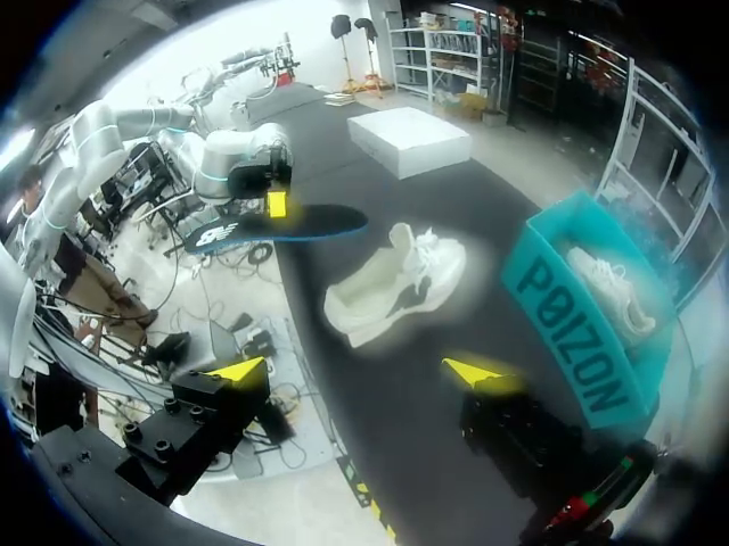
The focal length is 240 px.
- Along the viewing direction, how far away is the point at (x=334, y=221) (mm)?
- Roughly 333 millimeters.
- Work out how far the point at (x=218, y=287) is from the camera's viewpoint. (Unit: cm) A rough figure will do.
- Roughly 154 centimeters.
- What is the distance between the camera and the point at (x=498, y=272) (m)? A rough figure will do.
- Roughly 0.44 meters.
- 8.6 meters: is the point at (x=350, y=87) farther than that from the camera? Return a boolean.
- False
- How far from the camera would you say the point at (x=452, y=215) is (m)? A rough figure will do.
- Roughly 0.55 meters.
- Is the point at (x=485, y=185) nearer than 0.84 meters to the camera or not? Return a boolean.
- True
